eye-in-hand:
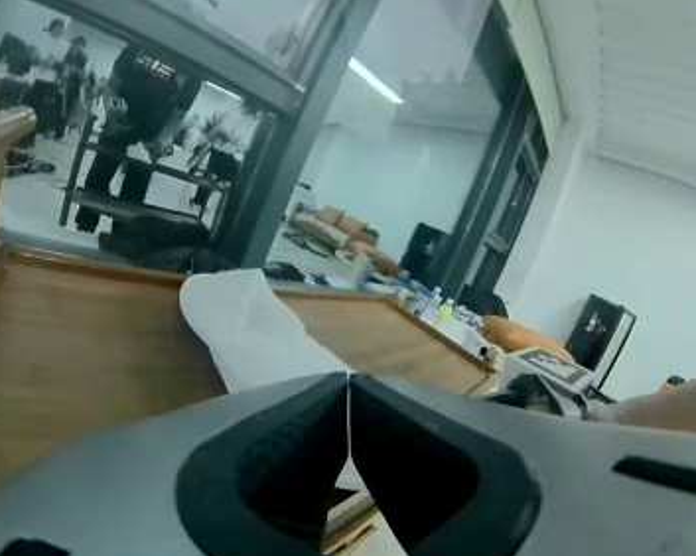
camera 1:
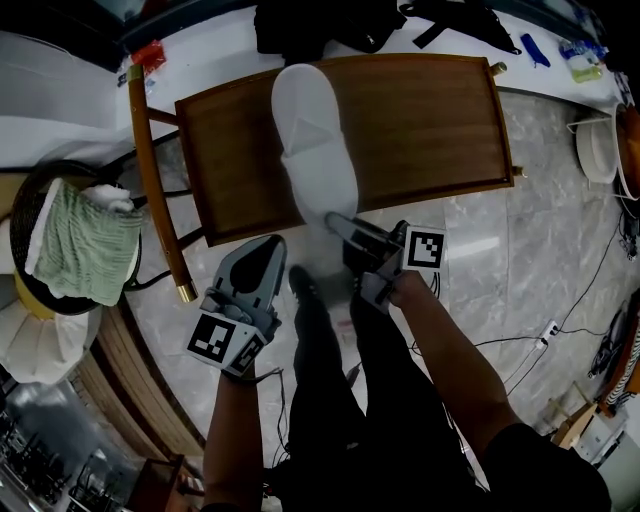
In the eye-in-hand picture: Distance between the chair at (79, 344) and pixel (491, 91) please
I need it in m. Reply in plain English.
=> Best guess: 2.42 m.
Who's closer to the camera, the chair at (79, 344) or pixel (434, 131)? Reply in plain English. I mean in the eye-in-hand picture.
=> The chair at (79, 344) is closest.
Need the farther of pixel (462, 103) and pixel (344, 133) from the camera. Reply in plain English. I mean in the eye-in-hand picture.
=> Pixel (462, 103), by depth.
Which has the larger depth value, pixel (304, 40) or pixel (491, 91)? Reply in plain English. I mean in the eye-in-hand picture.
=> Pixel (491, 91).
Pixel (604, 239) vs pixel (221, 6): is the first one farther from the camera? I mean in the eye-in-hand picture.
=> yes
